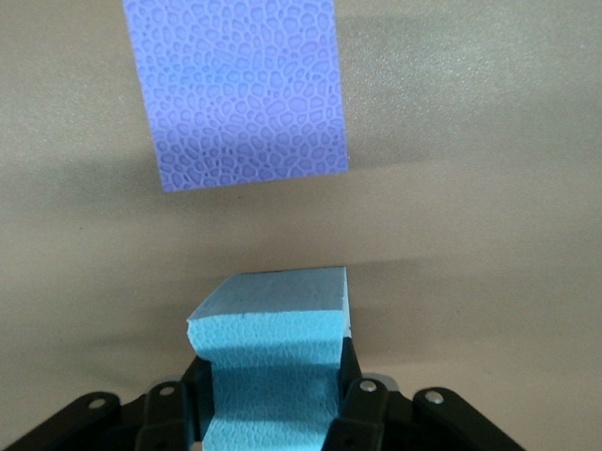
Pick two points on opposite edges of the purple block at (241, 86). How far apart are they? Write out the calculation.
Actual span ≈ 8.3 cm
Endpoints: (143, 96), (340, 78)
Apparent span = √((340 - 143)² + (96 - 78)²) = 198 px
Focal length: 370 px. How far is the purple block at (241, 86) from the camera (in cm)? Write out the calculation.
Depth = focal length · actual span / apparent span = 370 · 8.3 / 198 = 15.5 cm
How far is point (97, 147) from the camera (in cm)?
16.6
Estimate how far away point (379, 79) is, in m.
0.152
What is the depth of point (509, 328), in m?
0.180
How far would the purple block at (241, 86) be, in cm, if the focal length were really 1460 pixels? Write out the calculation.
Depth = focal length · actual span / apparent span = 1460 · 8.3 / 198 = 61.2 cm
